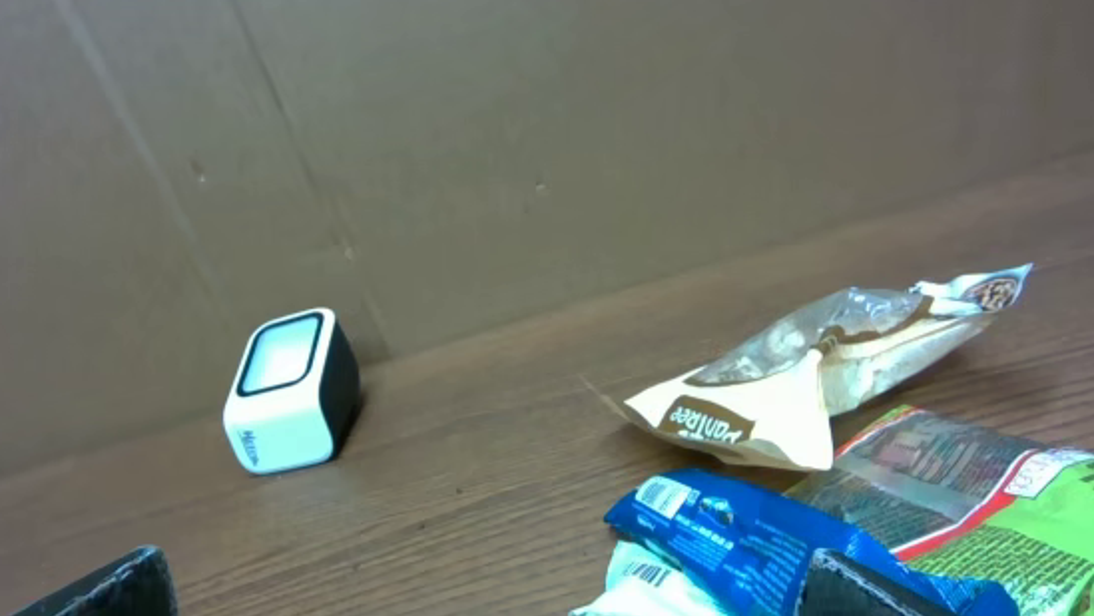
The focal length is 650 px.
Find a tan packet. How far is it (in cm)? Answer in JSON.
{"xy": [748, 409], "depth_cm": 33.5}
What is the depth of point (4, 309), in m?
0.671
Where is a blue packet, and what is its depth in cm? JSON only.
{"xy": [742, 537], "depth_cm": 25.2}
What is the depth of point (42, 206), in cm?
62.2
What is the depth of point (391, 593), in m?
0.367
